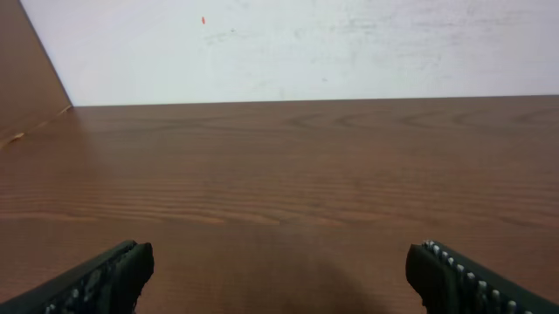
**Question:** How far is pixel (x=307, y=44) from where the picture was taken? Use inches. Answer in a sentence.
**Answer:** The distance from the camera to pixel (x=307, y=44) is 21 inches.

**Question:** Camera distance of the wall seen at (x=367, y=44)? Use inches. Answer in a sentence.
**Answer:** Measured from the camera, the wall seen at (x=367, y=44) is 21 inches away.

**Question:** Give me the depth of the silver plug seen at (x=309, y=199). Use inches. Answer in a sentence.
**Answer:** I don't see any silver plug in this image.

